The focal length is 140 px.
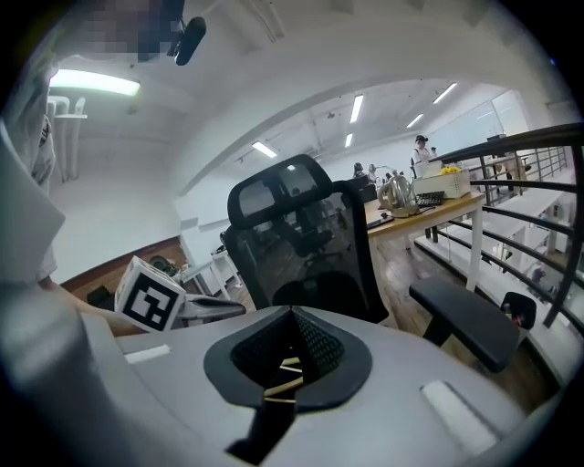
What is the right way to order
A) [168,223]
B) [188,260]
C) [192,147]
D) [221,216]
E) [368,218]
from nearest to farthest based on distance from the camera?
[368,218]
[192,147]
[168,223]
[188,260]
[221,216]

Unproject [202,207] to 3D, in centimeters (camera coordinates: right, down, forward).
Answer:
(-199.5, -65.7, 271.4)

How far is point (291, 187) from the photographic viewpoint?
1.449 feet

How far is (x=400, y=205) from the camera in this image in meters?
0.592

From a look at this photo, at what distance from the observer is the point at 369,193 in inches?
63.63

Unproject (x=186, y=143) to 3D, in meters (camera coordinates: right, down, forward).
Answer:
(-1.754, -1.556, 1.700)

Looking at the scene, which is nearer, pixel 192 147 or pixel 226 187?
pixel 192 147

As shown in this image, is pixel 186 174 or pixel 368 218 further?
pixel 186 174

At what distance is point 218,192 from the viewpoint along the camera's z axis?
3246 mm

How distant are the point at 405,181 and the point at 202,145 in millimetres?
2485

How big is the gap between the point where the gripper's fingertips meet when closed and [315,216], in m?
0.370

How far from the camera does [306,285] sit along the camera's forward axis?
46.6 centimetres

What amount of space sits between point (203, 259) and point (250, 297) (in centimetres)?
130.0

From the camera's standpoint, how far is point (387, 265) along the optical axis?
1.425 m

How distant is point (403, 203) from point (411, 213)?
6.3 cm

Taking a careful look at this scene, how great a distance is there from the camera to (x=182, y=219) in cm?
210.6

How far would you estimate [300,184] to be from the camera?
431 mm

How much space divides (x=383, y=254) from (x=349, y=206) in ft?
5.451

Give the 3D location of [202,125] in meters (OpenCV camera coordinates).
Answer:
(-1.379, -1.715, 1.546)

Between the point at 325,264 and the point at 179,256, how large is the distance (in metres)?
2.824

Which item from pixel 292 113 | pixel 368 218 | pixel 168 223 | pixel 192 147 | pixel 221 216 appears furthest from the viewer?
pixel 221 216

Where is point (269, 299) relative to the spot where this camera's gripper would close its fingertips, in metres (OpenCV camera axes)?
(-0.077, 0.182, 0.383)

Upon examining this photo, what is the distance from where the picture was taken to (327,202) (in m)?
0.435

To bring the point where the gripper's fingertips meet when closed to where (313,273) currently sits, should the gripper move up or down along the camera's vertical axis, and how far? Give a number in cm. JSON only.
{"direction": "down", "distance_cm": 7.0}

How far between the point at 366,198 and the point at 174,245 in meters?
3.276

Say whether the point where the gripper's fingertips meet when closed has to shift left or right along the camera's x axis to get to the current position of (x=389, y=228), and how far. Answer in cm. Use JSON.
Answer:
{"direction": "right", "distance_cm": 45.5}

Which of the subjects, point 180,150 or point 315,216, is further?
point 180,150
